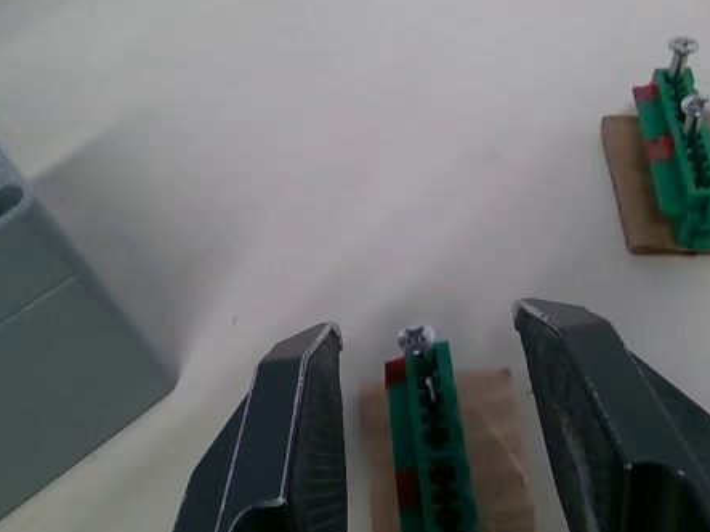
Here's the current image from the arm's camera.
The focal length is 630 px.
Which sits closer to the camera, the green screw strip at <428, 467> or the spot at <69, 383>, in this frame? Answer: the green screw strip at <428, 467>
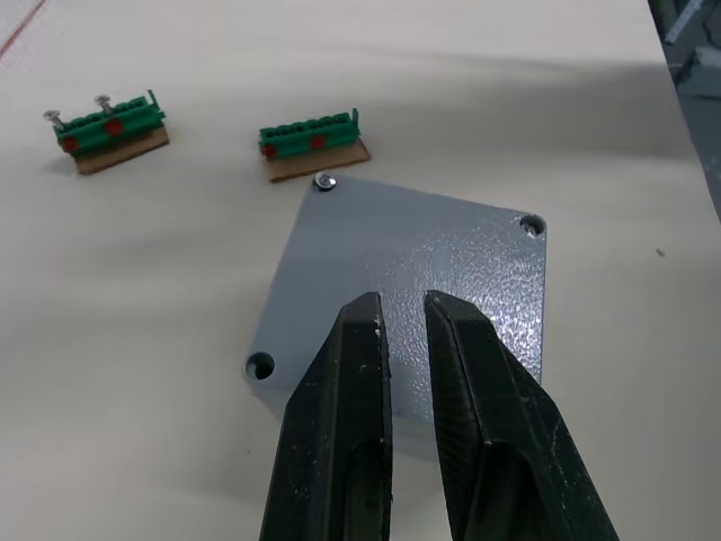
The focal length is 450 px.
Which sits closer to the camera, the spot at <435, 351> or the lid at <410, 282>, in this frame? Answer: the spot at <435, 351>
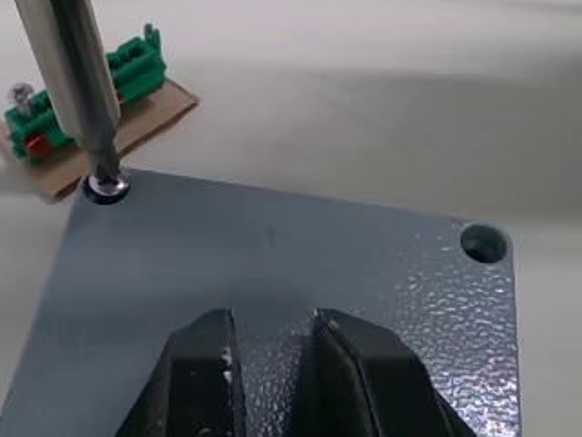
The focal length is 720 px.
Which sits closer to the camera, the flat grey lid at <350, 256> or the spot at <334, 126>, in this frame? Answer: the flat grey lid at <350, 256>
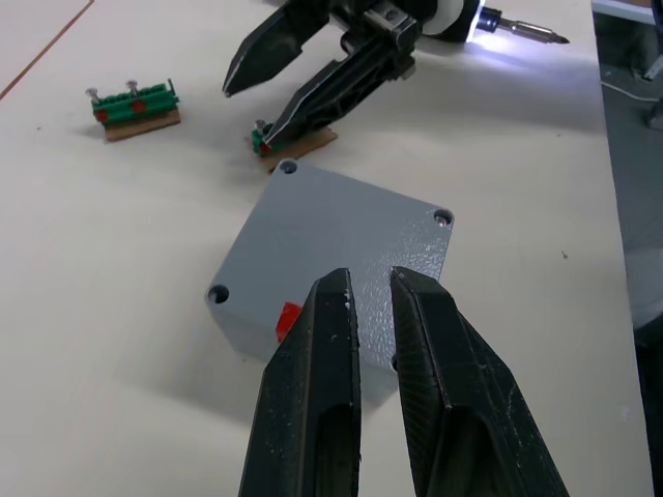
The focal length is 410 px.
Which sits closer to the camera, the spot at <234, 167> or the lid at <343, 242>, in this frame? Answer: the lid at <343, 242>
